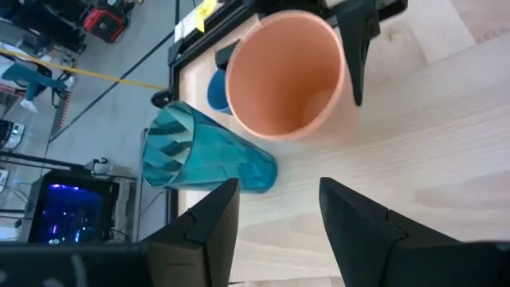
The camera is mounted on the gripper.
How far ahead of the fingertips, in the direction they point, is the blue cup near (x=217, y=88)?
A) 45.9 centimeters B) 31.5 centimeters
B
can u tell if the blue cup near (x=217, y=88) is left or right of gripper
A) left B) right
A
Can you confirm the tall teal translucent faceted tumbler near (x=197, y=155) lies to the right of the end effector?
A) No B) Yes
A
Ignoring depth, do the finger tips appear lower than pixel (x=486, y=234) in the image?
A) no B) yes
A
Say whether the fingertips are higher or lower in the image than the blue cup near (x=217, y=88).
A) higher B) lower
B
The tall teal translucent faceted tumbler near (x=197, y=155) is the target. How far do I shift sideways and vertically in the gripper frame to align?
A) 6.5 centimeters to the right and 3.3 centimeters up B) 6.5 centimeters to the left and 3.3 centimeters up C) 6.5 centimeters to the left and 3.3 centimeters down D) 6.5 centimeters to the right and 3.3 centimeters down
C
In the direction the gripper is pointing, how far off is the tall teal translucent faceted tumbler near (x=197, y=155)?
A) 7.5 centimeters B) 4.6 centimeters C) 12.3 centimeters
C
